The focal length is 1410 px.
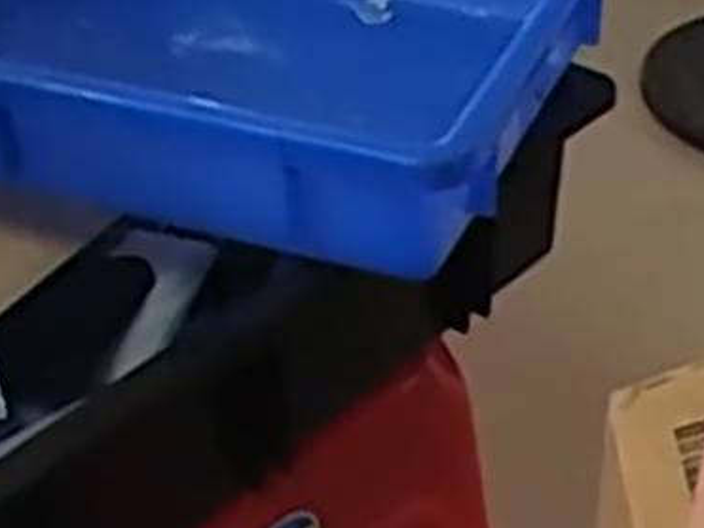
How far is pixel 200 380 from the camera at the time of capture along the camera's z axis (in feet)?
1.594

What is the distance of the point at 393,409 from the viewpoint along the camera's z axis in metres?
0.621

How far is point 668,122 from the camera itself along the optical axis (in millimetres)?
1657

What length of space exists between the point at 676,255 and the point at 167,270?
1.099 m

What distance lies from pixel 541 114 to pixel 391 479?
170 millimetres

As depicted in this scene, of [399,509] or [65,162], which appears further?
[399,509]

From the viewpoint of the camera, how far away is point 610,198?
1.600 metres

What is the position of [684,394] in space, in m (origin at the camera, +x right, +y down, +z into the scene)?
(0.066, 0.026, 0.286)

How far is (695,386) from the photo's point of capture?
0.936 ft

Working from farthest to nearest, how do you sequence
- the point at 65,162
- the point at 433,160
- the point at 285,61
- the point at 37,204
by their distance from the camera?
the point at 285,61 → the point at 37,204 → the point at 65,162 → the point at 433,160

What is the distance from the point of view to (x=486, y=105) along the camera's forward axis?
1.606 feet

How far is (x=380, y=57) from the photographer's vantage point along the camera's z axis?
0.675 metres

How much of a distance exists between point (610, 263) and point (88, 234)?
1061 mm

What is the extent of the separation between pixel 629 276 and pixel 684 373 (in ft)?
4.348

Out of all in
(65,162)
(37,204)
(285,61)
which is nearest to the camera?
(65,162)

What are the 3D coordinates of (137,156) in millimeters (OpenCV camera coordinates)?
(-78, -39, 508)

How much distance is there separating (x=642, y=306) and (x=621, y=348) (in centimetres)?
5.2

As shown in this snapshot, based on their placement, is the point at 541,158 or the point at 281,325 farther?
the point at 541,158

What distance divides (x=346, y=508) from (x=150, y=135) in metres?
0.192

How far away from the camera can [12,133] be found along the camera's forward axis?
1.665 ft

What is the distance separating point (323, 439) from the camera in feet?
1.917

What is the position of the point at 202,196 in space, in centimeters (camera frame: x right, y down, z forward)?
(-5.5, -2.5, 51.3)

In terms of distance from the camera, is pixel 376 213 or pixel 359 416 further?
pixel 359 416
